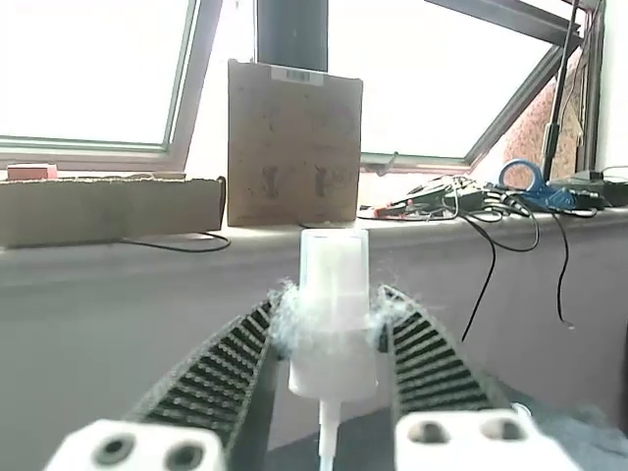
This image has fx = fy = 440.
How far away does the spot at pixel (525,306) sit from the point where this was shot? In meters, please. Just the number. 0.88
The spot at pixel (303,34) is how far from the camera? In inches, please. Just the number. 30
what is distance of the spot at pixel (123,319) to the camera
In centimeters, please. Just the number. 44
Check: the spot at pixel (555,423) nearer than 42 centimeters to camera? no
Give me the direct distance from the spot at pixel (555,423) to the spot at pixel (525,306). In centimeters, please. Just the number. 29
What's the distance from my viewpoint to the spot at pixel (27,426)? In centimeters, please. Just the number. 40
